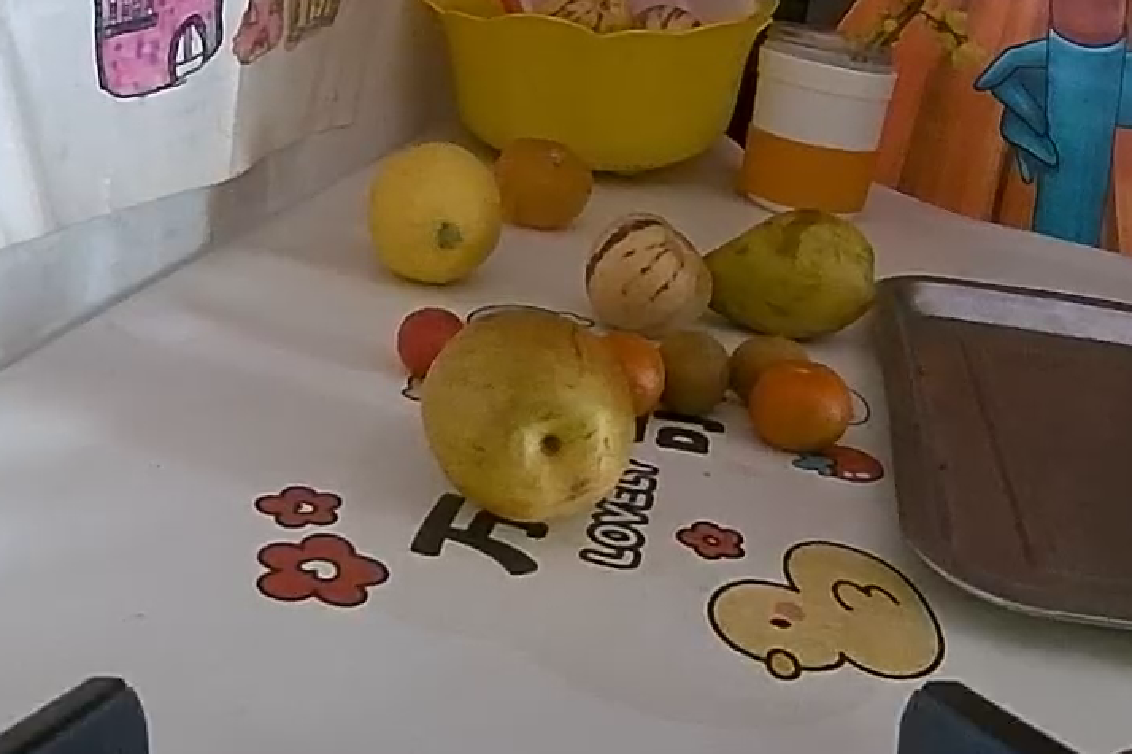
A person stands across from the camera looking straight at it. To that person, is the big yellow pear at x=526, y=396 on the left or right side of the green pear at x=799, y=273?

right

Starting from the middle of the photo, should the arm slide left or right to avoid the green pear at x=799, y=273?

left

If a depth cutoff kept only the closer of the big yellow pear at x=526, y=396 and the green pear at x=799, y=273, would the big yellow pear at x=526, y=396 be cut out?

no

